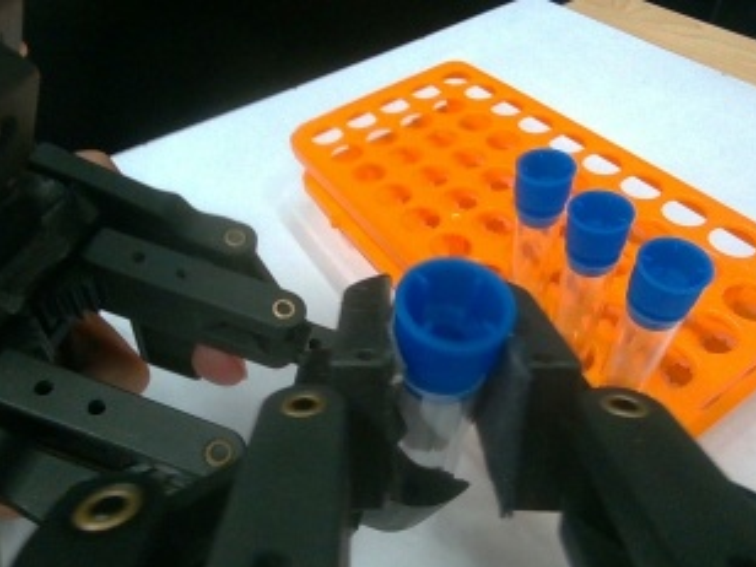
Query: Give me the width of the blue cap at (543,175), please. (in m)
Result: roughly 0.015m
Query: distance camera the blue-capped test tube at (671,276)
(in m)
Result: roughly 0.120m
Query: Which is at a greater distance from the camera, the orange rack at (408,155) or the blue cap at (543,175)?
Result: the orange rack
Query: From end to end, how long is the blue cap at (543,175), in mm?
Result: roughly 22mm
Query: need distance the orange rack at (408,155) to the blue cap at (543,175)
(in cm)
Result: roughly 14.3cm
